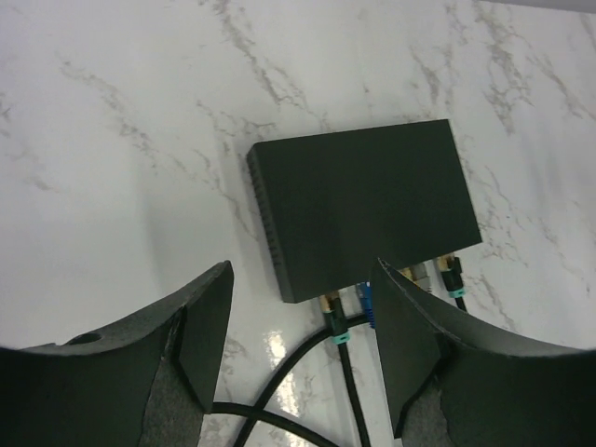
Q1. Is the teal boot at <333, 318> to the gripper's left or to its right?
(1) left
(2) right
A1. (2)

